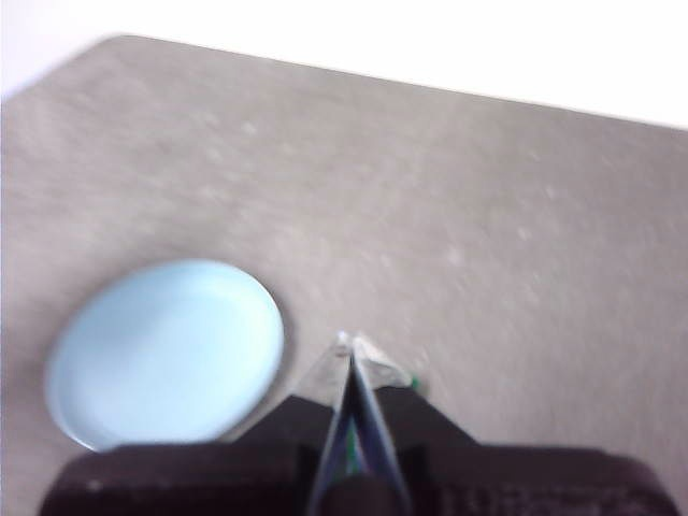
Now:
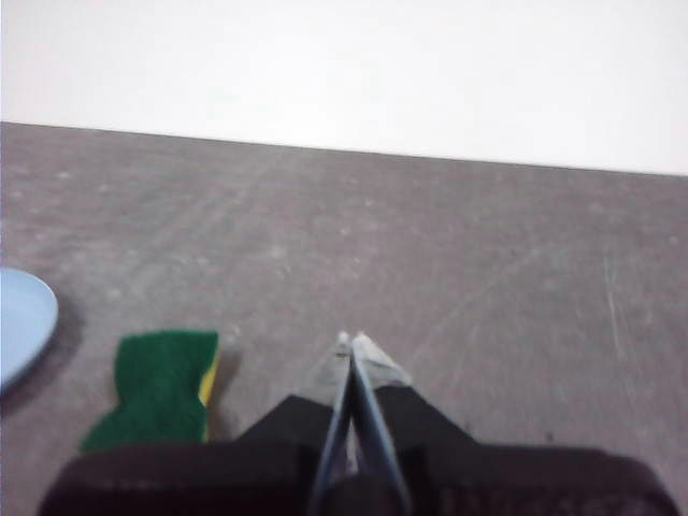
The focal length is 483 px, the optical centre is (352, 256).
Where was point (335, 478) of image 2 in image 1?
on the gripper
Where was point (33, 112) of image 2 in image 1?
[209, 35]
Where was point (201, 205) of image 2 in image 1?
[379, 182]
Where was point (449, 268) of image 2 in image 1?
[638, 301]
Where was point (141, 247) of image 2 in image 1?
[330, 236]
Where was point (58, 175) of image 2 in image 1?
[245, 128]
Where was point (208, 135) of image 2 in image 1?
[376, 73]
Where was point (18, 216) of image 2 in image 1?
[221, 184]
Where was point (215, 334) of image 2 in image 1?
[416, 379]
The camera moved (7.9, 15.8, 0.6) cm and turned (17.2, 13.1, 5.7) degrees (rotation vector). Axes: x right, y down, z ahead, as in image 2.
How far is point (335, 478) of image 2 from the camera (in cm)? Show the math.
In image 1: it moves with the camera, so can't triangulate
Depth by eye ≈ 9.3 cm
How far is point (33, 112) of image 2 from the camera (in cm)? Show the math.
In image 1: (209, 35)
Lens distortion: small
Corrected for the turn = (209, 35) rotated by (-17.2, -13.1, -5.7) degrees = (81, 201)
Disparity in y = 201 − 112 = 89 px
Pixels from centre = 201 − 256 = -55 px
Depth = (focal length × move down − pixels from centre × move ahead) / disparity = (483 × 15.8 − (-55) × 0.6) / 89 = (7631.4 − (-33)) / 89 = 7664.4 / 89 = 86.1 cm
